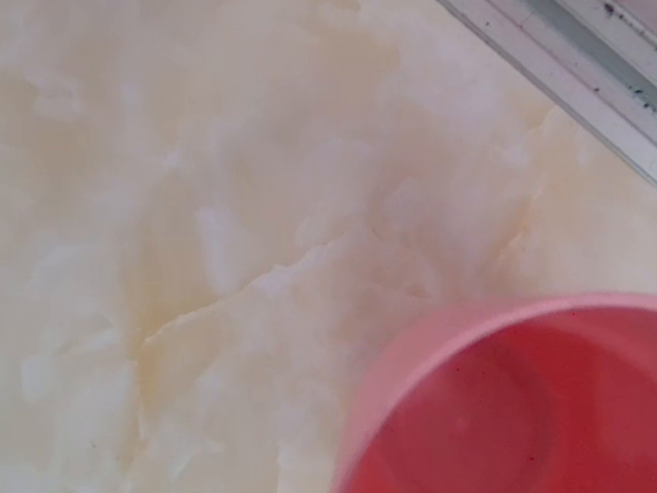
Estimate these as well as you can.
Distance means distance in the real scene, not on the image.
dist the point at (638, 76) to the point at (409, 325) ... 13.4 centimetres
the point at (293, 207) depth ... 19.1 centimetres
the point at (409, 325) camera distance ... 18.8 centimetres
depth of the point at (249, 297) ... 19.0 centimetres
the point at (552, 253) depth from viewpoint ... 18.8 centimetres
